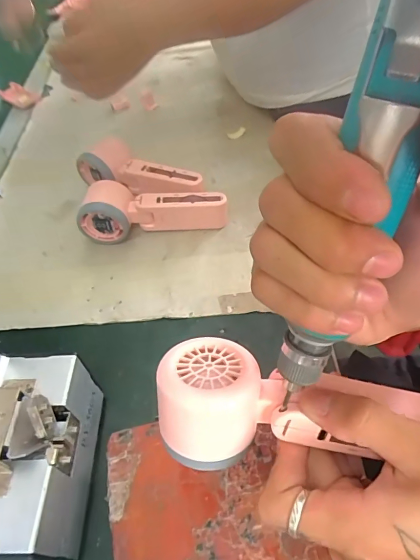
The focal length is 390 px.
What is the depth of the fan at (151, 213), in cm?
46.8
